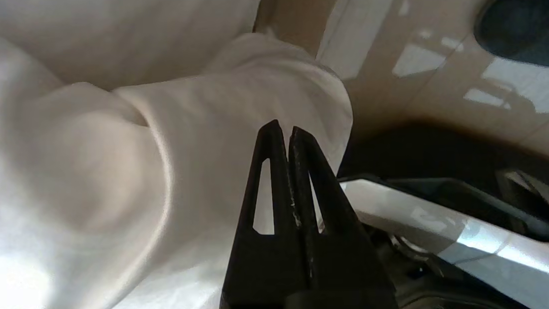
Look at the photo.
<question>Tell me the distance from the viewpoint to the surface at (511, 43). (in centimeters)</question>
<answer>51.8 centimeters.</answer>
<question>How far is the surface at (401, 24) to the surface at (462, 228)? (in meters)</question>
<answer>0.365 meters.</answer>
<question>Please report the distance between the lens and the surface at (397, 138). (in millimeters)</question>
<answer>630 millimeters.</answer>
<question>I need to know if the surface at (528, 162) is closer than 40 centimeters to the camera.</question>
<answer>Nope.</answer>
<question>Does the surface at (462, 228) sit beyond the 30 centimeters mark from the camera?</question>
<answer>Yep.</answer>
